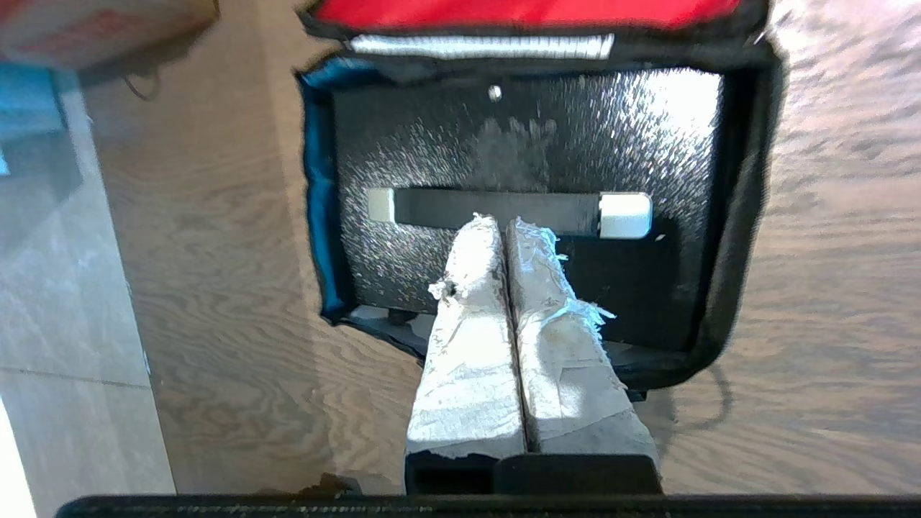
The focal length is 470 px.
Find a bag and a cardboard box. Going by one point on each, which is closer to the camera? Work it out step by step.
Bag: pixel (509, 108), depth ≈ 29.5 cm
Cardboard box: pixel (59, 33), depth ≈ 53.0 cm
Depths: 29.5 < 53.0
Closer: bag
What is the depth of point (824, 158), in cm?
35.0
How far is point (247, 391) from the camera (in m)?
0.666
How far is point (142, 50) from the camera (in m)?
0.615
